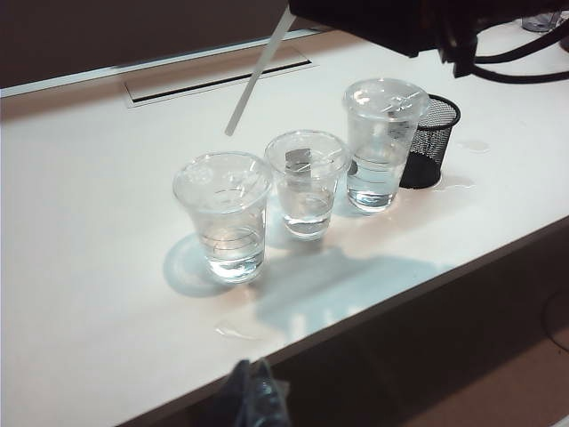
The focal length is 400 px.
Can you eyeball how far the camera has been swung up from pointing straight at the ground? about 46°
